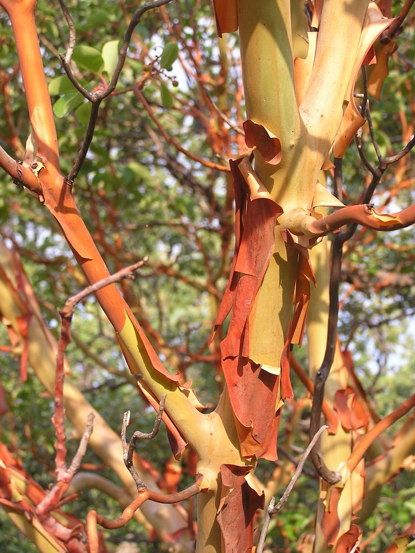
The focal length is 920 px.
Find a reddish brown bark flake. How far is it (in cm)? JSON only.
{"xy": [241, 308], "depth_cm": 111.9}
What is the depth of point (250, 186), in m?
1.101
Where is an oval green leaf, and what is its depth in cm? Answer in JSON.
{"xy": [110, 56], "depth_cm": 154.7}
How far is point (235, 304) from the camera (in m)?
1.127
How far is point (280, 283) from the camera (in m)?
1.123
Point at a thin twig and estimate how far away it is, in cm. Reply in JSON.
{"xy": [326, 359], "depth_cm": 131.0}
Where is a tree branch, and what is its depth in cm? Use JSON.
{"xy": [287, 490], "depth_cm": 103.7}
